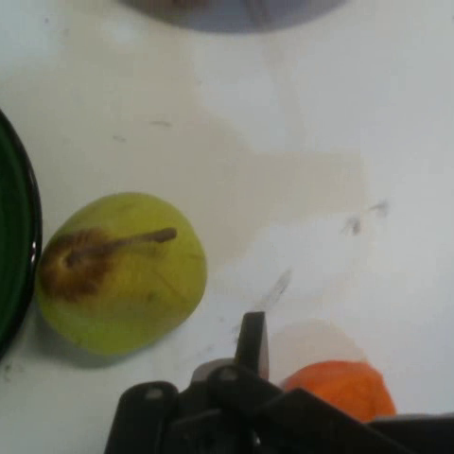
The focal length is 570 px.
Operator: Let's figure out how wide the pear is.
A: 7.7 centimetres
B: 16.7 centimetres
C: 3.5 centimetres
Robot: A
Operator: How far do you reckon the orange fruit @ (346, 388) is from the pear @ (125, 274)?
A: 11.3 centimetres
B: 34.5 centimetres
C: 60.2 centimetres
D: 19.7 centimetres
Robot: A
